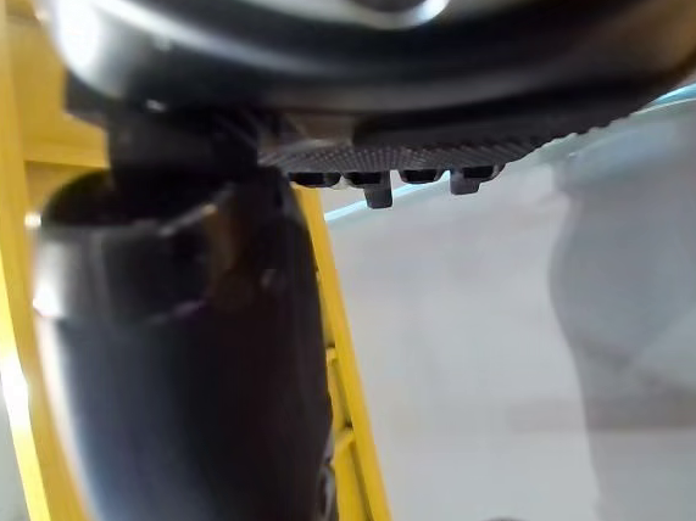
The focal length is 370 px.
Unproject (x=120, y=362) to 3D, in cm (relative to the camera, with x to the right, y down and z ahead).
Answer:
(-3.4, 1.5, 5.6)

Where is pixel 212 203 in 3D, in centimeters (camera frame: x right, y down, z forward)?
(-1.9, -0.8, 5.1)

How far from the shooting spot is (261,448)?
0.06m

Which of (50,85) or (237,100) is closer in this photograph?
(237,100)

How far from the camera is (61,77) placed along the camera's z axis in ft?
0.60

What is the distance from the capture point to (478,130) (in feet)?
0.22

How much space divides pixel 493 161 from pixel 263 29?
55 mm

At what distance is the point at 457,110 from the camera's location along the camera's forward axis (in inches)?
2.49

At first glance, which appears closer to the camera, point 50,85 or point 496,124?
point 496,124

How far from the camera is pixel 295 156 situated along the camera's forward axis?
7.4 centimetres

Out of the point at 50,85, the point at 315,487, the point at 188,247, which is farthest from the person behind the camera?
the point at 50,85

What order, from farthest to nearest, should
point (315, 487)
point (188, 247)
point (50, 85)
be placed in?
point (50, 85)
point (315, 487)
point (188, 247)

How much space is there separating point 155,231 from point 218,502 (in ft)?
0.14

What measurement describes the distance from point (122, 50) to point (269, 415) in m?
0.06

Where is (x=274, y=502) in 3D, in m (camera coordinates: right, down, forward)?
(-0.012, 0.041, 0.063)

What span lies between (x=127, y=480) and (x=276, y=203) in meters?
0.05

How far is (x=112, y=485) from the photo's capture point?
56 mm

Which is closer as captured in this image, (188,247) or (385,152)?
(188,247)

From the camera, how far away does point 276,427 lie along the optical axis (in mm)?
63

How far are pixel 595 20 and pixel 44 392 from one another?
0.23 metres

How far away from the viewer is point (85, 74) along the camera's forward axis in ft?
0.19

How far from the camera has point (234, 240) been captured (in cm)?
5.5

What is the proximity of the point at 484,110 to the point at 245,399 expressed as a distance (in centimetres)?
6.3
